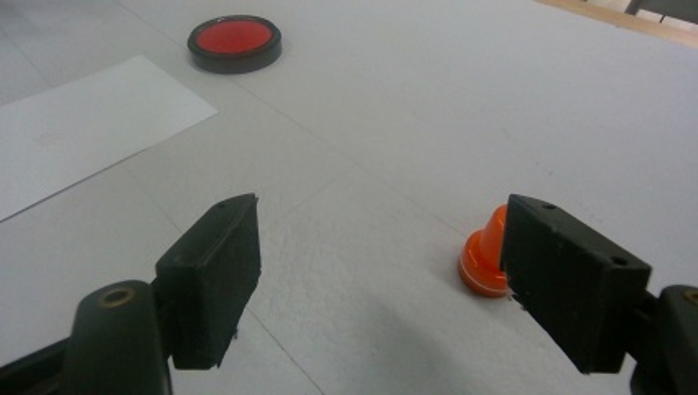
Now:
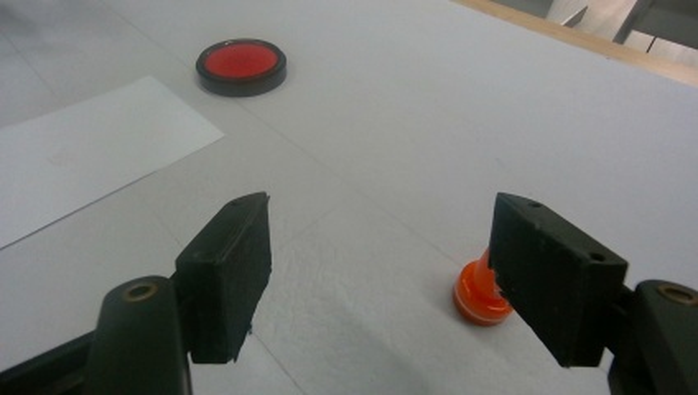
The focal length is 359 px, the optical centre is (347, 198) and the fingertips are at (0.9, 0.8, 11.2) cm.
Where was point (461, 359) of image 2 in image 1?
[468, 332]
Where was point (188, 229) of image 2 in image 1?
[179, 207]
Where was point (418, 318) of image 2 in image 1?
[422, 290]
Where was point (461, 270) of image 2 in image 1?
[466, 240]
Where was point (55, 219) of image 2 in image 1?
[42, 198]
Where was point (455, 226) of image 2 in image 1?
[459, 197]
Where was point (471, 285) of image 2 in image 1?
[477, 255]
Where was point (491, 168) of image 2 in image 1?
[496, 139]
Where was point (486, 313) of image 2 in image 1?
[493, 283]
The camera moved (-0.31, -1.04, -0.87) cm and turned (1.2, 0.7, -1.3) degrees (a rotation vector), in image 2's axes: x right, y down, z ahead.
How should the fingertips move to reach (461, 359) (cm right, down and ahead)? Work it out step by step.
Same point in image 1: (468, 332)
Lens distortion: small
Without the rotation = (468, 332) rotated by (-1.2, -0.7, 1.3) degrees = (461, 343)
Shift in y = 343 - 359 = -16 px
Pixels from centre = 343 - 198 = 145 px
Depth = (focal length × move down - pixels from centre × move ahead) / shift = (359 × (-1.04) - 145 × (-0.87)) / (-16) = (-373.36 - (-126.15)) / (-16) = -247.21 / (-16) = 15.5 cm
Right of the camera = (x - centre x) × depth / focal length = (461 - 347) × 15.5 / 359 = 4.9 cm
Down from the camera = (y - centre y) × depth / focal length = (359 - 198) × 15.5 / 359 = 7.0 cm
From the fingertips = (right, down, depth) - fingertips = (4.9, 7.0, 15.5) - (0.9, 0.8, 11.2) = (4.0, 6.2, 4.3) cm
Between the fingers? no
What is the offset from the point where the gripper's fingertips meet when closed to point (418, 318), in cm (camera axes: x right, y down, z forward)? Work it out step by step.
Same point in image 1: (422, 290)
Lens distortion: small
Without the rotation = (422, 290) rotated by (-1.2, -0.7, 1.3) degrees = (416, 299)
Shift in y = 299 - 318 = -19 px
Pixels from centre = 299 - 198 = 101 px
Depth = (focal length × move down - pixels from centre × move ahead) / shift = (359 × (-1.04) - 101 × (-0.87)) / (-19) = (-373.36 - (-87.87)) / (-19) = -285.49 / (-19) = 15.0 cm
Right of the camera = (x - centre x) × depth / focal length = (418 - 347) × 15.0 / 359 = 3.0 cm
Down from the camera = (y - centre y) × depth / focal length = (318 - 198) × 15.0 / 359 = 5.0 cm
From the fingertips = (right, down, depth) - fingertips = (3.0, 5.0, 15.0) - (0.9, 0.8, 11.2) = (2.1, 4.2, 3.8) cm
Between the fingers? no
